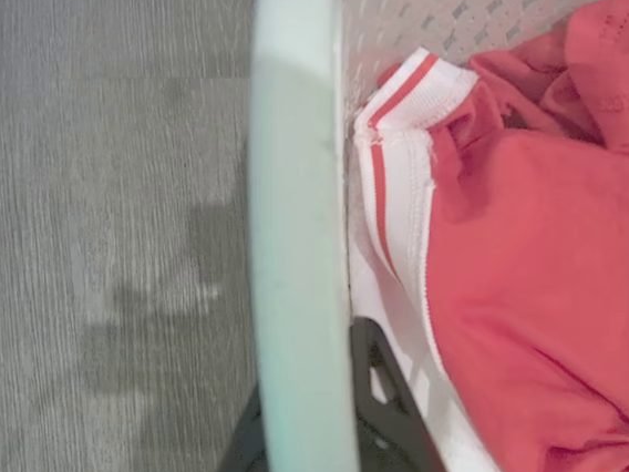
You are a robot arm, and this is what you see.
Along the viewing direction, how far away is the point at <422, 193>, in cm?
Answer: 14.6 cm.
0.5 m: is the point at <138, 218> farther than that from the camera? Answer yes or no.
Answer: No.
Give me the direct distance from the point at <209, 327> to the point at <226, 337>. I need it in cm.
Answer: 1.3 cm.
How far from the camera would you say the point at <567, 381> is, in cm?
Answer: 15.5 cm.
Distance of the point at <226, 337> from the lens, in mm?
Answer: 368 mm.
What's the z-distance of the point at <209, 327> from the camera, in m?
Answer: 0.367 m.
